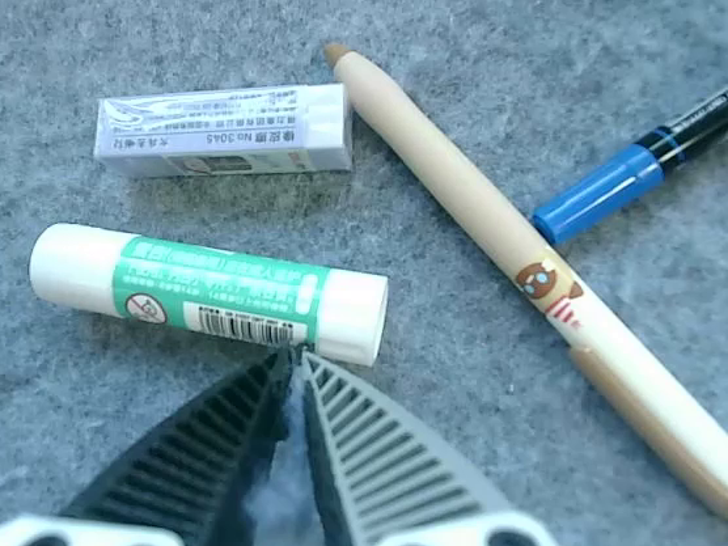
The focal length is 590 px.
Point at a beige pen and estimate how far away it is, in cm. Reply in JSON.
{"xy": [606, 351], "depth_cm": 12.2}
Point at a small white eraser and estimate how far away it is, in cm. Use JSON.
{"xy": [273, 128], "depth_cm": 13.2}
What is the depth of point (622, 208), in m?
0.132
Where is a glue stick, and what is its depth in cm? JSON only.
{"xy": [206, 290], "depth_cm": 12.9}
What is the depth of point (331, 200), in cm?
14.5
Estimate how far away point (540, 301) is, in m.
0.127
